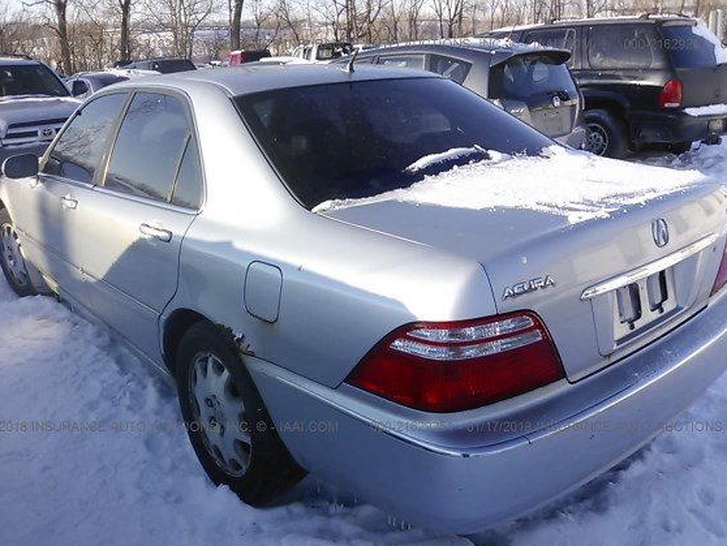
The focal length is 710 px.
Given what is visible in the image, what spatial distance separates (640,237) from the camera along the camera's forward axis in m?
2.22

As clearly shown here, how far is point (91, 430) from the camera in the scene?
10.6 feet

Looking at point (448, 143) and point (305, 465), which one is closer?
point (305, 465)

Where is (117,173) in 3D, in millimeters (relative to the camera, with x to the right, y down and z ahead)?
(-1167, -471, 3359)

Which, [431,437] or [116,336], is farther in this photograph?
[116,336]

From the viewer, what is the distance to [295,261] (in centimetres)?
221

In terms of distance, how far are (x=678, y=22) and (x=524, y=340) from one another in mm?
7874

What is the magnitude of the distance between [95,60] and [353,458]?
3316 centimetres

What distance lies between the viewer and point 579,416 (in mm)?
2020

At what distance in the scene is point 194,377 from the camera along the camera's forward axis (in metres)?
2.87

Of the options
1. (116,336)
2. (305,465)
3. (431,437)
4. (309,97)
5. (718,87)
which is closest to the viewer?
(431,437)

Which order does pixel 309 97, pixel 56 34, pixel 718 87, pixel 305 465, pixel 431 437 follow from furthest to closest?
1. pixel 56 34
2. pixel 718 87
3. pixel 309 97
4. pixel 305 465
5. pixel 431 437

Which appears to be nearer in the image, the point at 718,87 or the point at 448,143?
the point at 448,143

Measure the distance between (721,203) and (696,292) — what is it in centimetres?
38

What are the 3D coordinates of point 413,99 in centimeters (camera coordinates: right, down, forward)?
(22, -77, 316)

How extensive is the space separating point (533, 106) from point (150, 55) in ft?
95.4

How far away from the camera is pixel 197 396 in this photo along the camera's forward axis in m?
2.87

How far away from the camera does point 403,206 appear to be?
7.75 ft

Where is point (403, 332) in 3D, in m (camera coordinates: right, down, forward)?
(0.11, 0.16, 1.92)

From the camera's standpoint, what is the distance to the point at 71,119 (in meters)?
4.09

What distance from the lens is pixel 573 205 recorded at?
2.30 meters

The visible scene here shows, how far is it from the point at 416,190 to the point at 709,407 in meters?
1.75

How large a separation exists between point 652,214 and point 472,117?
115cm
